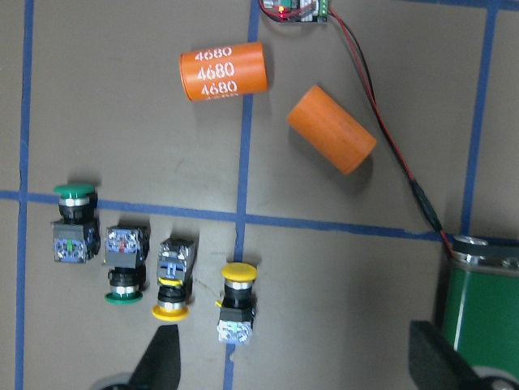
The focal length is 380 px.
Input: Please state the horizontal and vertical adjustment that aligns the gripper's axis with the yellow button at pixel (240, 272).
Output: Left 3.6 centimetres and down 4.5 centimetres.
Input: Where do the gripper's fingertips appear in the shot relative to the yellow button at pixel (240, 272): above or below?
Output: Below.
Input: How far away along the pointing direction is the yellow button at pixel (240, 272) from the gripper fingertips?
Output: 21.7 centimetres.
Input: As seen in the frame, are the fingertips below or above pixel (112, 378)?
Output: Above.
